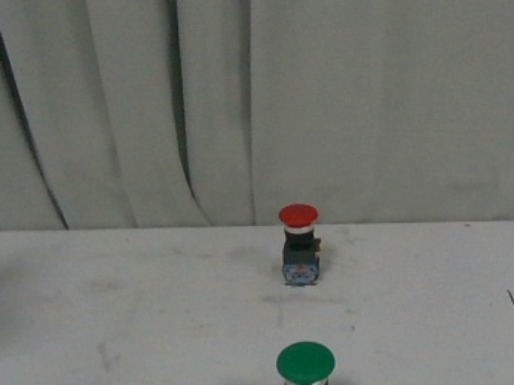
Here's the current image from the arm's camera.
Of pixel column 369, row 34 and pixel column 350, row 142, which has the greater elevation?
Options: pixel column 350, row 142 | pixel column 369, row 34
pixel column 369, row 34
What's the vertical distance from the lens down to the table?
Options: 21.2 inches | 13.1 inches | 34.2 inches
13.1 inches
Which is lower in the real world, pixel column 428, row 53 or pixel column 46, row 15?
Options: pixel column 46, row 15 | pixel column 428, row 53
pixel column 428, row 53
